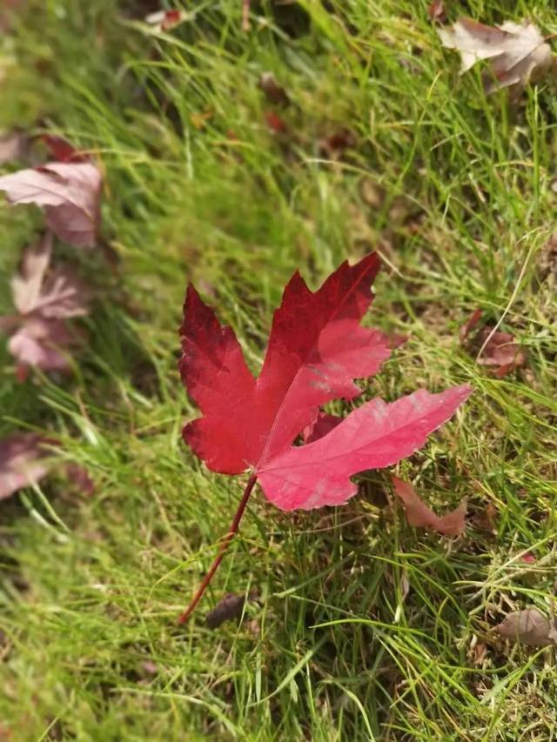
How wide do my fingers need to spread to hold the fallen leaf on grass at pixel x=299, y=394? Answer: 7.9 centimetres
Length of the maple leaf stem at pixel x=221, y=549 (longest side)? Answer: 4.8 centimetres
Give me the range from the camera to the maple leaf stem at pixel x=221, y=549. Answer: 32.2 centimetres
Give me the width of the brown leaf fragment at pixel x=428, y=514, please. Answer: 1.4 centimetres
